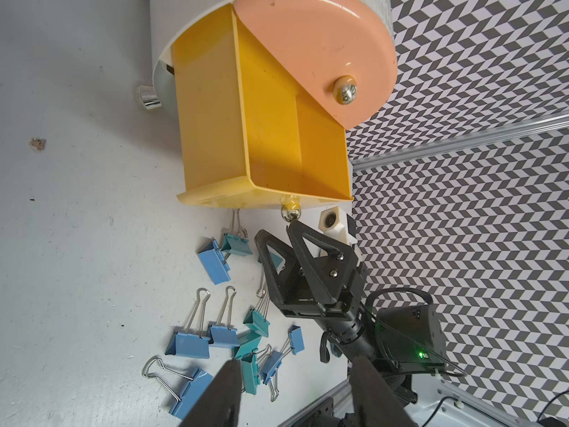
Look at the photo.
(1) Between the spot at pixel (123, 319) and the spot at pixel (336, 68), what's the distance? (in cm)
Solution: 31.0 cm
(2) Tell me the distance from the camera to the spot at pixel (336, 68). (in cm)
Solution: 21.9 cm
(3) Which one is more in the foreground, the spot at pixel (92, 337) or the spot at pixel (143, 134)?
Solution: The spot at pixel (92, 337)
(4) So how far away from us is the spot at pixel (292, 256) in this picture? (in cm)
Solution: 29.4 cm
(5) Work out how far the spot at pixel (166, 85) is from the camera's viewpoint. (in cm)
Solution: 22.0 cm
